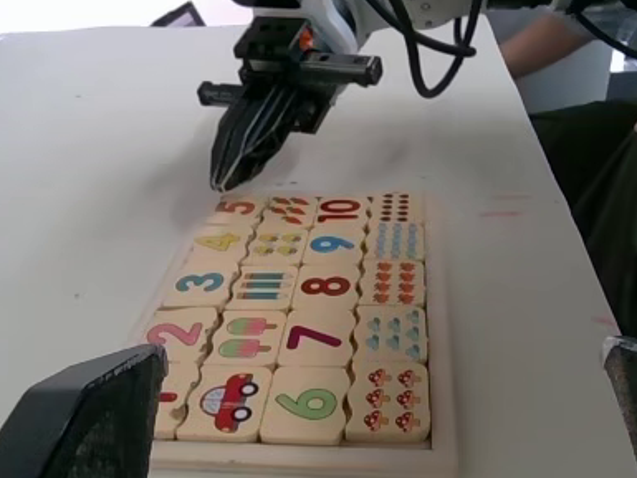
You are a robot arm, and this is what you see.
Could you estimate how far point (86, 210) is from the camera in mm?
Approx. 374mm
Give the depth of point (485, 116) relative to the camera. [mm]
Approx. 477mm
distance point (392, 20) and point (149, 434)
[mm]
Approx. 352mm
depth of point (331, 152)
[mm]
Approx. 434mm
